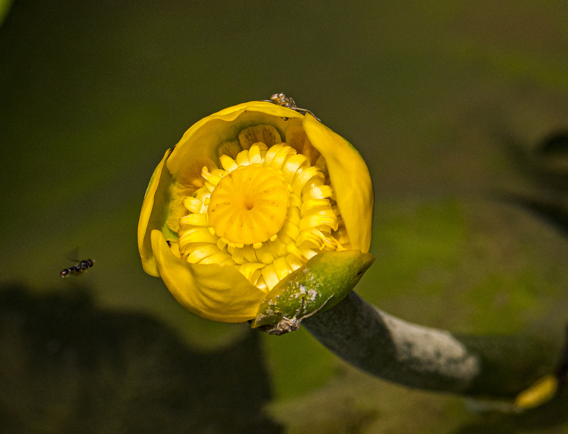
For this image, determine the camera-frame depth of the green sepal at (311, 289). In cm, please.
The camera is 9.5 cm from the green sepal at (311, 289).
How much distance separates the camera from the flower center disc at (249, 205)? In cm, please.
I'd say 10.5 cm.
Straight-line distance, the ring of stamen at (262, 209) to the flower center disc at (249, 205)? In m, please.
0.002 m or so.
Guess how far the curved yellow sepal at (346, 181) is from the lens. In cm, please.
Estimated at 10.0 cm.
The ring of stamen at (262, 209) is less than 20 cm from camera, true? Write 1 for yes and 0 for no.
1
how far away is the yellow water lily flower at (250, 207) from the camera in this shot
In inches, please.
I'd say 4.2 in.
